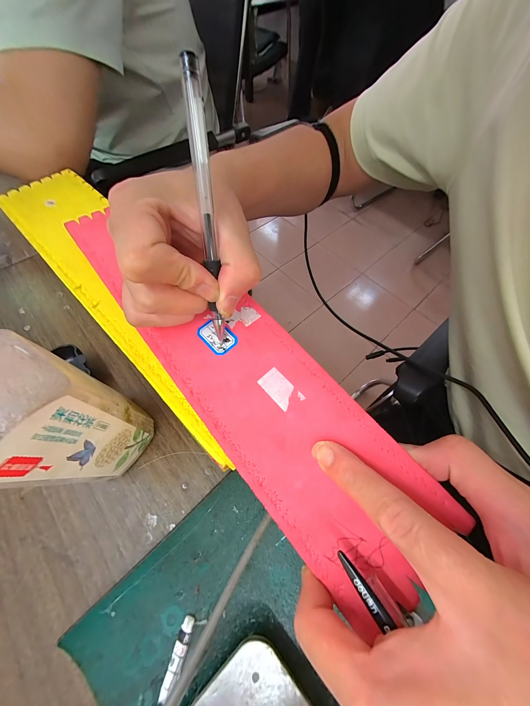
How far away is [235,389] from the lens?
155 millimetres

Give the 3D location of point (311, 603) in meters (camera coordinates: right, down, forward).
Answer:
(0.020, 0.110, 0.107)

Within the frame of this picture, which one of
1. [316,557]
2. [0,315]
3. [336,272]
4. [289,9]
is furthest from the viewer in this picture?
[289,9]

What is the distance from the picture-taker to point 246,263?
0.135m

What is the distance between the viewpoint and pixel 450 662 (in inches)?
3.16

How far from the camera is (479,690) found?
7.5cm

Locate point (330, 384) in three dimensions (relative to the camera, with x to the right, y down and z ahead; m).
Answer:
(0.043, 0.020, 0.158)

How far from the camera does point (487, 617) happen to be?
7.9cm

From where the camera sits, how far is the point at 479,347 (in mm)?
248

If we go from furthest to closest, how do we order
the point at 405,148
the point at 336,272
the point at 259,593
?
the point at 336,272
the point at 405,148
the point at 259,593

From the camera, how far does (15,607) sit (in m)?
0.167

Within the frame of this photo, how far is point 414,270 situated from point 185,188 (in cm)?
141.8

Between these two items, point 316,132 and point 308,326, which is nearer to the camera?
point 316,132

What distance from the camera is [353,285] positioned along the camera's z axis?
3.971ft

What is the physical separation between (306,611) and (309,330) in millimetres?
1010

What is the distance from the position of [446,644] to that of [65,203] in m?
0.398

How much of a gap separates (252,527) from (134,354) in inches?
6.24

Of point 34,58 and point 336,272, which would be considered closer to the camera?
point 34,58

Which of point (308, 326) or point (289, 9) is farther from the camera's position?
point (289, 9)

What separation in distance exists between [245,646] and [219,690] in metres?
0.022

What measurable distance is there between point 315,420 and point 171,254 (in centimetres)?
12.1

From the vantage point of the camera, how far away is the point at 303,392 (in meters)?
0.156

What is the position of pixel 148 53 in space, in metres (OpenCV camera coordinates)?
(-0.189, -0.487, 0.396)
